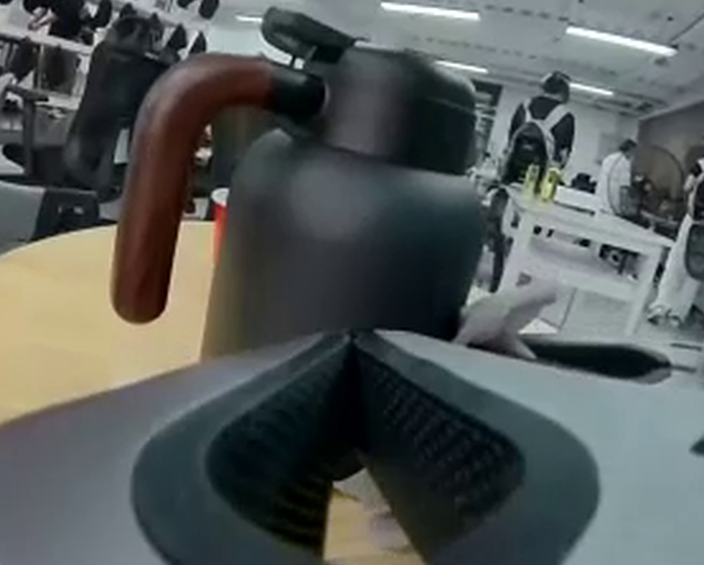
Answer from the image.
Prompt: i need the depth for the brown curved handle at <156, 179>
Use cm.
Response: ~12.1 centimetres

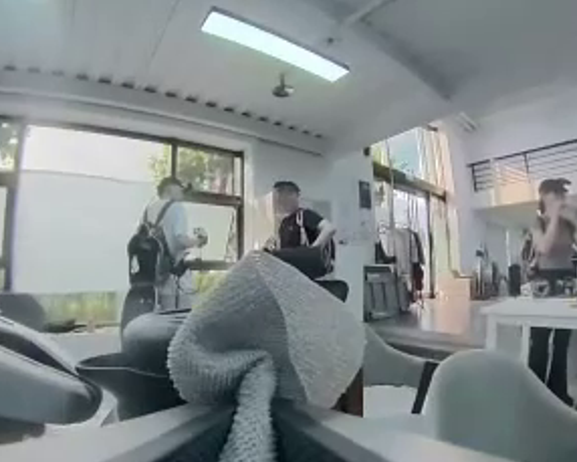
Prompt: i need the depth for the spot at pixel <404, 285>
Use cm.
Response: ~477.5 centimetres

